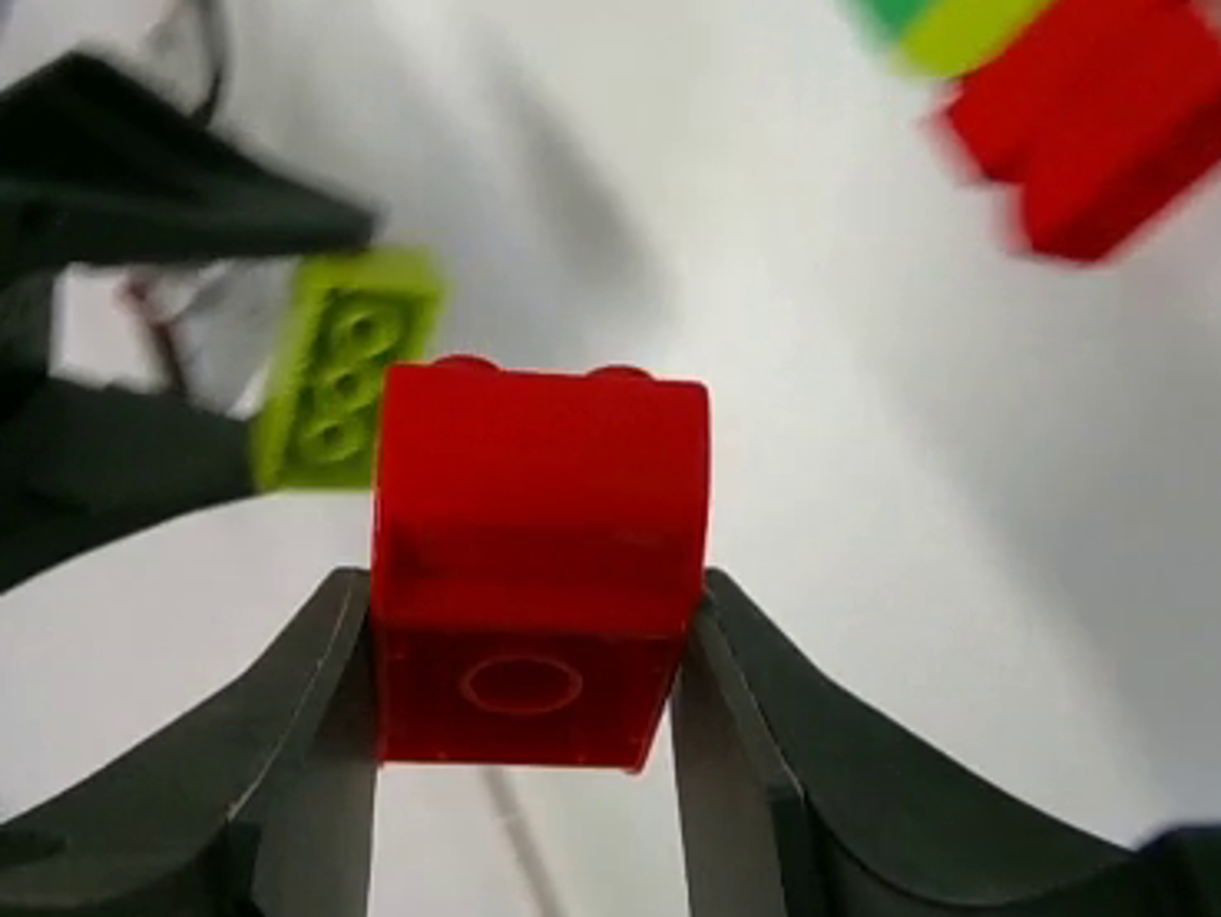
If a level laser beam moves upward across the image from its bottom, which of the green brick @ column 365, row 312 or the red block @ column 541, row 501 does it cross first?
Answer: the red block
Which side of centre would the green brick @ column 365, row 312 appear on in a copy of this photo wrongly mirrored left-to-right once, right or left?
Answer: right
